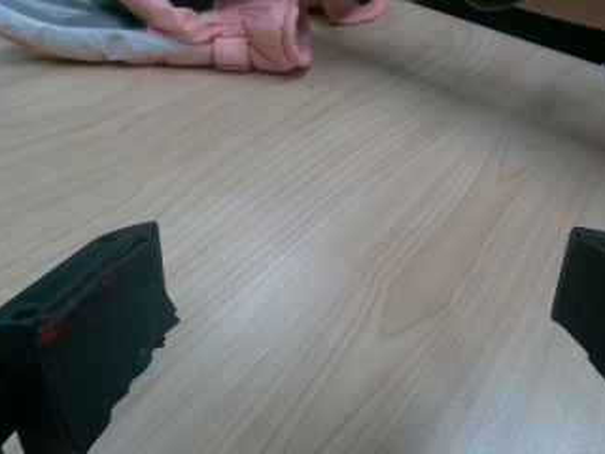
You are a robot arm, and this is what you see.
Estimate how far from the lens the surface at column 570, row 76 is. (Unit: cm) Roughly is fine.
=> 34cm.
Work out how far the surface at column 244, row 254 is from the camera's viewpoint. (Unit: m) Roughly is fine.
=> 0.17m.
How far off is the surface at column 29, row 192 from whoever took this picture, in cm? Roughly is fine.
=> 19cm.
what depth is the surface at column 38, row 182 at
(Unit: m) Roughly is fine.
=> 0.20m.
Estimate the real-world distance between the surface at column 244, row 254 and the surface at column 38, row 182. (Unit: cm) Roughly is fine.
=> 11cm.
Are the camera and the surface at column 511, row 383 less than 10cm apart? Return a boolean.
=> False
